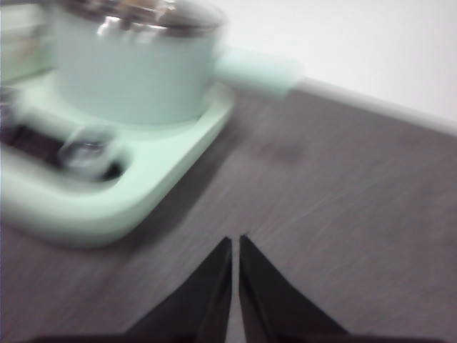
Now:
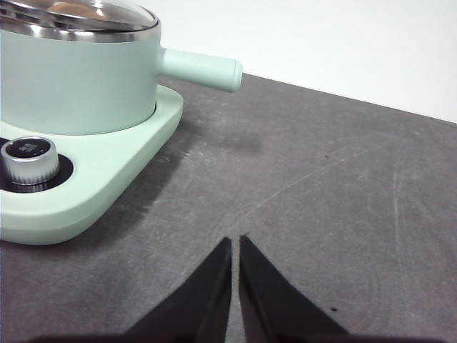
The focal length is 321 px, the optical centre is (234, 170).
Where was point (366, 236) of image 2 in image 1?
[401, 263]
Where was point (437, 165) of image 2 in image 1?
out of view
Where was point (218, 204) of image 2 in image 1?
[253, 216]
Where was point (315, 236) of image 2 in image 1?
[349, 259]
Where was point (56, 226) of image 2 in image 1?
[105, 230]
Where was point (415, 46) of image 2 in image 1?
out of view
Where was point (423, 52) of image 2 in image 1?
out of view
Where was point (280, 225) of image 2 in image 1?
[313, 244]
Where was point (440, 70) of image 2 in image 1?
out of view
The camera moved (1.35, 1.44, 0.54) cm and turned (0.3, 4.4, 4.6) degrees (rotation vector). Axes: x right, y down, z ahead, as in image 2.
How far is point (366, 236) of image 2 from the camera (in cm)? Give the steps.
Match in image 1: (401, 263)
Lens distortion: small
Corrected for the turn = (401, 263) rotated by (-0.3, -4.4, -4.6) degrees = (378, 249)
Parallax in y = 249 - 236 = 13 px
Pixels from centre = 249 - 170 = 79 px
Depth = (focal length · move down - pixels from centre · move ahead) / parallax = (321 · 1.44 - 79 · 0.54) / 13 = (462.24 - 42.66) / 13 = 419.58 / 13 = 32.3 cm
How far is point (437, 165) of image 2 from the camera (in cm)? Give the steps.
Match in image 1: out of view, so can't triangulate
Estimated depth ≈ 49.6 cm
